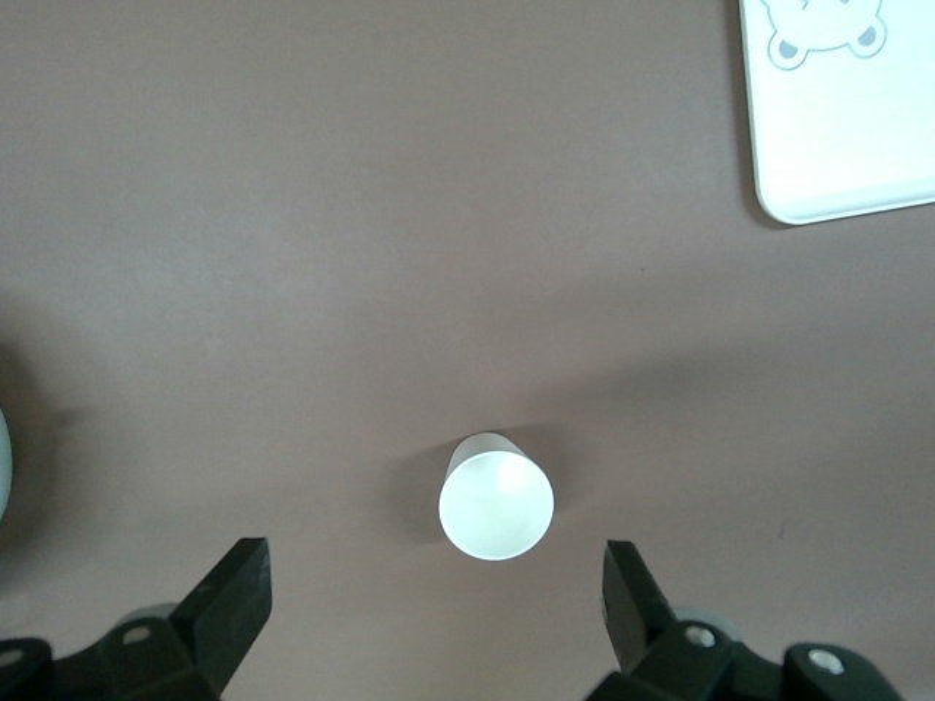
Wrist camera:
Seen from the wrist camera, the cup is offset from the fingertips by 2.6 cm to the right.
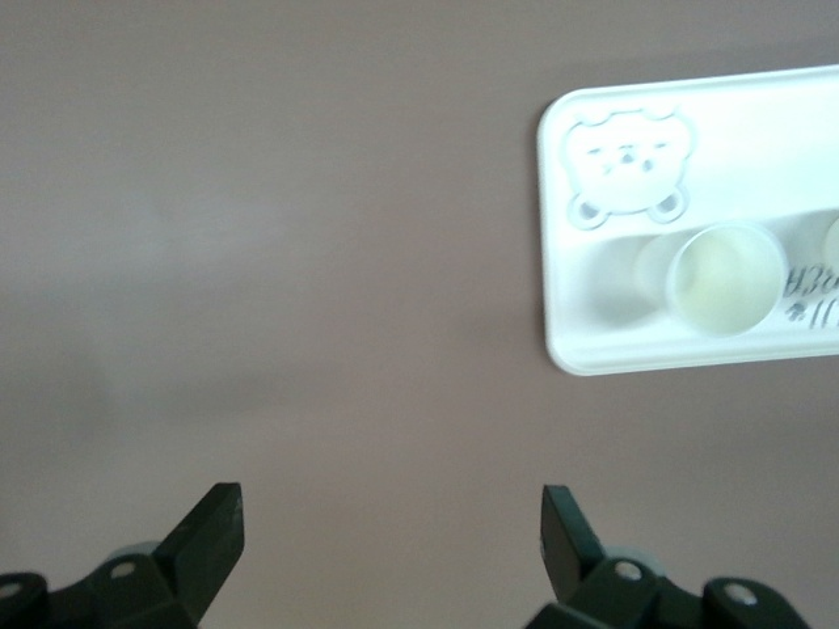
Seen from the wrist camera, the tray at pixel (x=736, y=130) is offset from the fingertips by 25.0 cm to the right.
